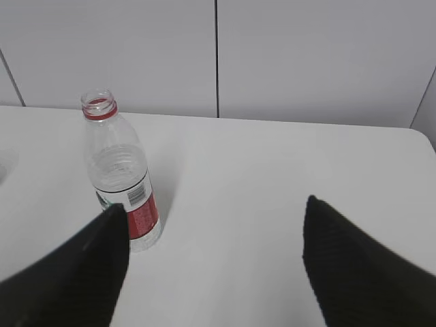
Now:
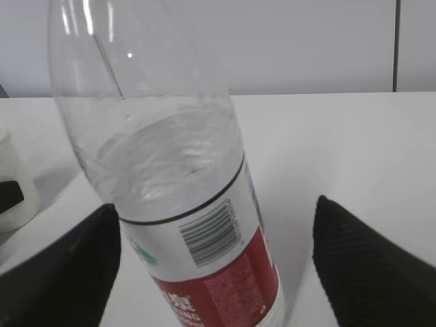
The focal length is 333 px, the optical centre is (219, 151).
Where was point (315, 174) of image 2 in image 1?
[175, 165]
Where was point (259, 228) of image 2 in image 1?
[152, 192]
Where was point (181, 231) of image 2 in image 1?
[127, 194]
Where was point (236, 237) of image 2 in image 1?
[144, 195]
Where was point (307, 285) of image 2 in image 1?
[170, 218]
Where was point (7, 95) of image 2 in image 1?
out of view
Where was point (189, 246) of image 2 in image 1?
[129, 199]
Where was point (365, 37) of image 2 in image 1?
[201, 87]
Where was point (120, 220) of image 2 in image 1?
[104, 192]
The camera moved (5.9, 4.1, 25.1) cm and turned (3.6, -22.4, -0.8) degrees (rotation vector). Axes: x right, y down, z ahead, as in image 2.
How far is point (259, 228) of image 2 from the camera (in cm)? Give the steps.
Match in image 1: (152, 192)
Lens distortion: small
With the camera's turn undone = (152, 192) rotated by (-3.6, 22.4, 0.8) degrees = (283, 214)
Parallax in x = 283 - 259 = 24 px
Pixels from centre = 283 - 219 = 64 px
Depth = (focal length * move right - pixels from centre * move ahead) / parallax = (333 * 5.9 - 64 * 25.1) / 24 = (1964.7 - 1606.4) / 24 = 358.3 / 24 = 14.9 cm
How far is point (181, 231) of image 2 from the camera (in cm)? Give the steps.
Match in image 1: (127, 194)
Lens distortion: small
With the camera's turn undone = (127, 194) rotated by (-3.6, 22.4, 0.8) degrees = (259, 214)
Parallax in x = 259 - 181 = 78 px
Pixels from centre = 259 - 219 = 40 px
Depth = (focal length * move right - pixels from centre * move ahead) / parallax = (333 * 5.9 - 40 * 25.1) / 78 = (1964.7 - 1004) / 78 = 960.7 / 78 = 12.3 cm
